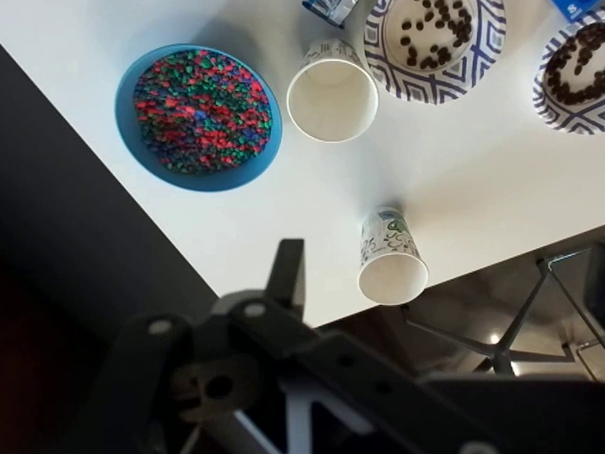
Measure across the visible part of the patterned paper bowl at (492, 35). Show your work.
Actual span ≈ 14.9 cm
Edge pixels: (363, 33), (505, 33)
Apparent span = 505 - 363 = 142 px
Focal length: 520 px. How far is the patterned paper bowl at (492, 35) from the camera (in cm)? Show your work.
Distance = focal length · actual span / apparent span = 520 · 14.9 / 142 = 54.6 cm
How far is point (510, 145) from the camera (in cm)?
67.3
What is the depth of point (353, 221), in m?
0.731
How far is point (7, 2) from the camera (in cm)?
54.4
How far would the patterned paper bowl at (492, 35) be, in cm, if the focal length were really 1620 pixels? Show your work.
Distance = focal length · actual span / apparent span = 1620 · 14.9 / 142 = 170.0 cm
